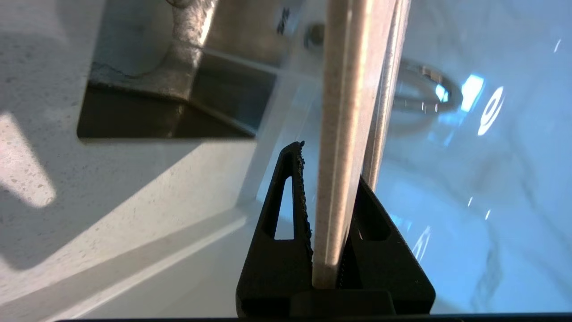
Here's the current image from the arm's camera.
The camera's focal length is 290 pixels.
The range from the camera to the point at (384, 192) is 65.3 cm.
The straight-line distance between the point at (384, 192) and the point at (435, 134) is 16.5 cm.
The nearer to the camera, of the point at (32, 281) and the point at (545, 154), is the point at (32, 281).
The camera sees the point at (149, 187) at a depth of 36.9 cm.
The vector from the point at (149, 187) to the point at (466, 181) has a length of 60.4 cm.
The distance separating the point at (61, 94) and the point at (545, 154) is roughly 75.8 cm.
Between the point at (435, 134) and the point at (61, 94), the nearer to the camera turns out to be the point at (61, 94).
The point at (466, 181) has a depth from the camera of 60.2 cm.
